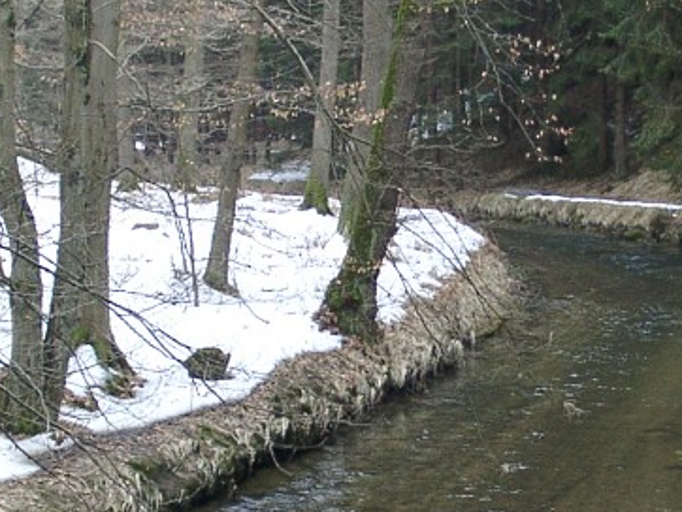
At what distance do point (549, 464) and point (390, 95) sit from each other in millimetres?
4150

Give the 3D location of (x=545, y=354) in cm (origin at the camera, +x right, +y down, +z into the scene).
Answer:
(255, 124, 1434)

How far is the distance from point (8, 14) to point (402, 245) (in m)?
8.33

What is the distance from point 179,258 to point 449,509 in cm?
643

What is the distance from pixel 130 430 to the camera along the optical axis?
889cm

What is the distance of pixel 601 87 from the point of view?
35226 millimetres

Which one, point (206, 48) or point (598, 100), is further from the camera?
point (598, 100)

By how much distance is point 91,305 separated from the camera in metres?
10.3

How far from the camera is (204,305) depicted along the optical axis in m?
12.3

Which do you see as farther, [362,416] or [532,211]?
[532,211]

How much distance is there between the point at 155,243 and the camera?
15.4 metres

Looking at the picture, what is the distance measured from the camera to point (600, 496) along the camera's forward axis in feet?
29.3

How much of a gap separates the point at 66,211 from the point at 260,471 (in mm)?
2774

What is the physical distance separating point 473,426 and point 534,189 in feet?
85.1

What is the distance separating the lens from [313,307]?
13.2 meters

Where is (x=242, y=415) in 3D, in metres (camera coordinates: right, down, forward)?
(-0.85, 1.39, 10.06)

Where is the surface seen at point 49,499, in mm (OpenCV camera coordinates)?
(-1998, 1683, 7986)

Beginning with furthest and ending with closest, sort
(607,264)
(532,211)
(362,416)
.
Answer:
(532,211) → (607,264) → (362,416)

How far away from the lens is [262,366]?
434 inches

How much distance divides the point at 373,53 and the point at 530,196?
61.4 feet

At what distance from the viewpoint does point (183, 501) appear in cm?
889

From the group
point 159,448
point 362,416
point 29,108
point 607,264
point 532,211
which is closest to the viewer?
point 159,448

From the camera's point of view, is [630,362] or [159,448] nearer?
[159,448]
